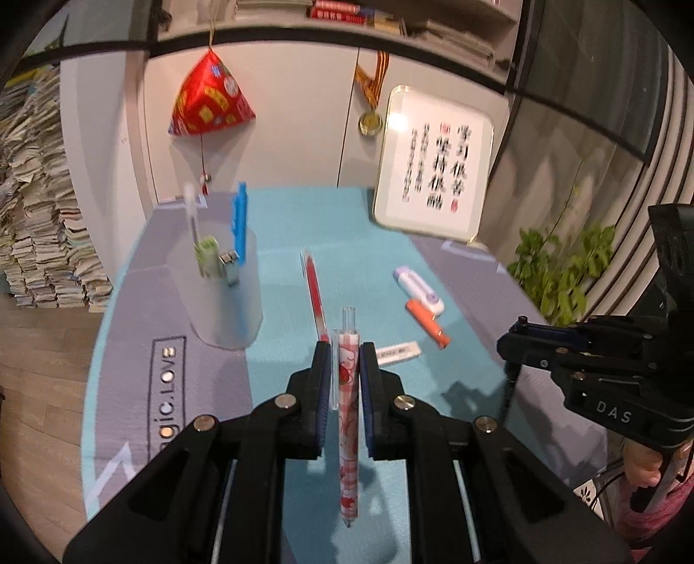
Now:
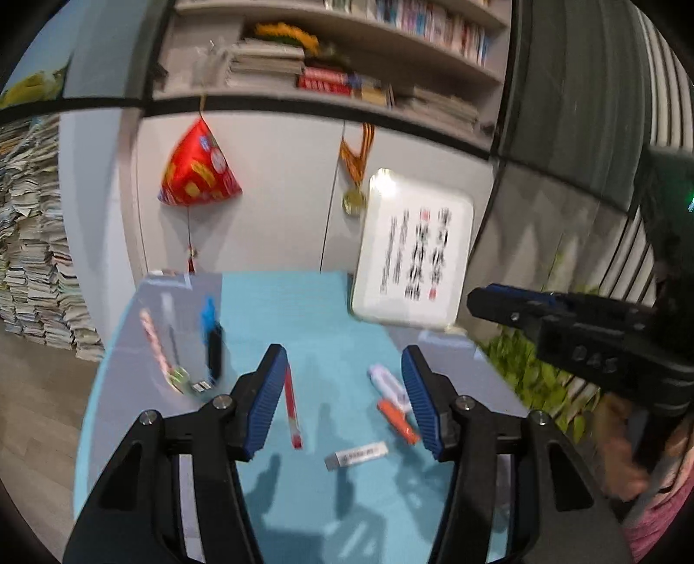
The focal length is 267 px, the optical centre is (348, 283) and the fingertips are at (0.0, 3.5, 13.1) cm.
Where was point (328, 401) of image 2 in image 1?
[355, 302]
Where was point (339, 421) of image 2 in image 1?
[367, 320]
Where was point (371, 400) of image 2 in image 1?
[399, 300]
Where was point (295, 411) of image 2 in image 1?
[322, 309]
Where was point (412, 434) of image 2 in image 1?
[443, 337]
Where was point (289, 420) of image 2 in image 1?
[315, 318]
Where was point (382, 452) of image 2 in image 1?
[415, 352]
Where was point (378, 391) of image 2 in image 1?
[405, 292]
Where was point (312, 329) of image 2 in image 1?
[335, 237]
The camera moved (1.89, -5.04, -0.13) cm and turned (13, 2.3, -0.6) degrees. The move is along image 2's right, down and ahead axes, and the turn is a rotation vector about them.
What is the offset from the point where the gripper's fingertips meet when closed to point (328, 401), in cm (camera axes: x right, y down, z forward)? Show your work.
In image 1: (355, 302)
Lens distortion: too large to triangulate
Depth by eye ≈ 28.9 cm
Right of the camera ≈ -2.3 cm
Down from the camera ≈ 13.9 cm
From the fingertips = (right, down, depth) − fingertips = (-2.3, 13.9, 28.9) − (0.0, 3.5, 13.1) = (-2.3, 10.4, 15.8) cm
Between the fingers? no
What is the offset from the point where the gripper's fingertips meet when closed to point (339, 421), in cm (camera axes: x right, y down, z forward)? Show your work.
In image 1: (367, 320)
Lens distortion: too large to triangulate
Depth by eye ≈ 26.8 cm
Right of the camera ≈ -1.0 cm
Down from the camera ≈ 15.3 cm
From the fingertips = (right, down, depth) − fingertips = (-1.0, 15.3, 26.8) − (0.0, 3.5, 13.1) = (-1.0, 11.8, 13.7) cm
Between the fingers? no
